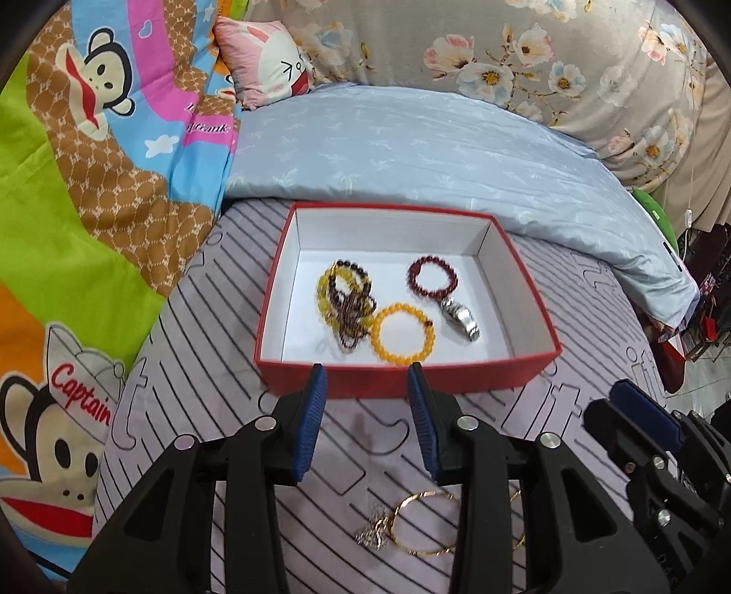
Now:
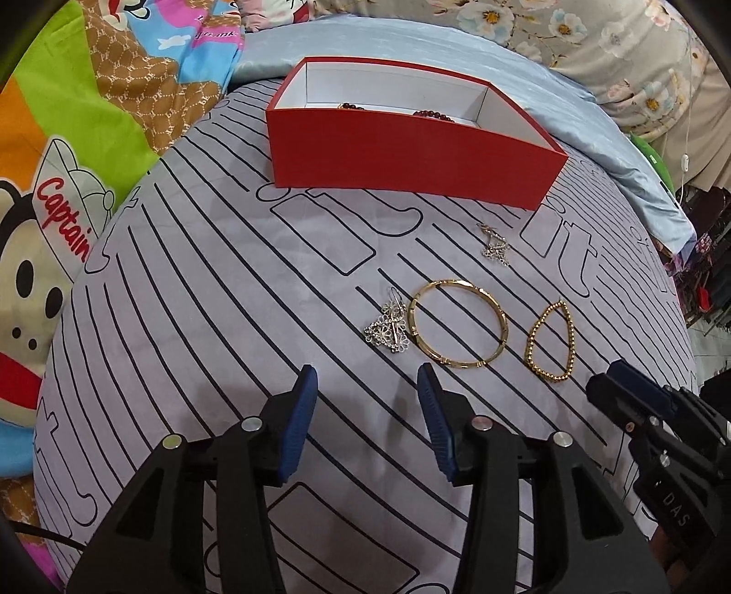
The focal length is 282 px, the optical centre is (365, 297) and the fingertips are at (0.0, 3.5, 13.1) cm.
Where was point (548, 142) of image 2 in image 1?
[547, 328]
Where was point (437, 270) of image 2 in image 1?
[418, 484]
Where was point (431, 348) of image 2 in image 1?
[407, 546]
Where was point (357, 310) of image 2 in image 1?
[350, 521]
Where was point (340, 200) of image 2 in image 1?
[336, 419]
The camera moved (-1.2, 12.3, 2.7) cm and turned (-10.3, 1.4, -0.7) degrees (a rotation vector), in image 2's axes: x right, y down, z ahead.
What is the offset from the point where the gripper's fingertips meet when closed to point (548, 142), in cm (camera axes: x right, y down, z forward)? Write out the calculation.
In image 1: (547, 328)
Lens distortion: too large to triangulate
Depth ≈ 18.1 cm
Right of the camera ≈ 16.0 cm
Down from the camera ≈ -13.6 cm
Offset = (right, down, depth) − fingertips = (16.0, -13.6, 18.1) − (0.0, 3.5, 13.1) = (16.0, -17.1, 5.0) cm
Between the fingers? no
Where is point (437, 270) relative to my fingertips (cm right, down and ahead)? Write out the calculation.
In image 1: (418, 484)
Lens distortion: too large to triangulate
Depth ≈ 17.1 cm
Right of the camera = (x − centre x) × depth / focal length = (437 − 365) × 17.1 / 282 = 4.4 cm
Down from the camera = (y − centre y) × depth / focal length = (270 − 297) × 17.1 / 282 = -1.6 cm
Offset = (right, down, depth) − fingertips = (4.4, -1.6, 17.1) − (0.0, 3.5, 13.1) = (4.4, -5.1, 4.0) cm
Between the fingers? no
